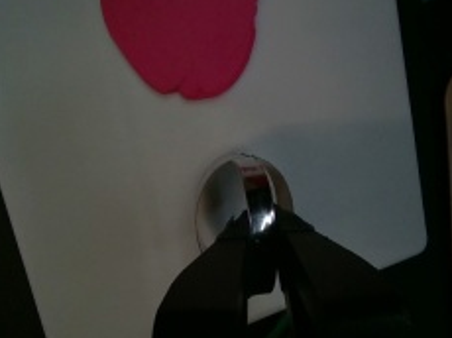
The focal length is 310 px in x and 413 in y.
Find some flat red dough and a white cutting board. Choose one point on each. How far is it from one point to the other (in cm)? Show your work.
Flat red dough: at (181, 14), depth ≈ 19.3 cm
White cutting board: at (113, 234), depth ≈ 19.8 cm
Difference in the image plane ≈ 11.4 cm
Depth difference = 19.8 - 19.3 = 0.5 cm
Distance = √(difference in the image plane² + depth difference²) = √(11.4² + 0.5²) = 11.4 cm
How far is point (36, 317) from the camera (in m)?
0.199
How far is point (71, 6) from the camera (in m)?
0.185
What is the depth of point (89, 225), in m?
0.196
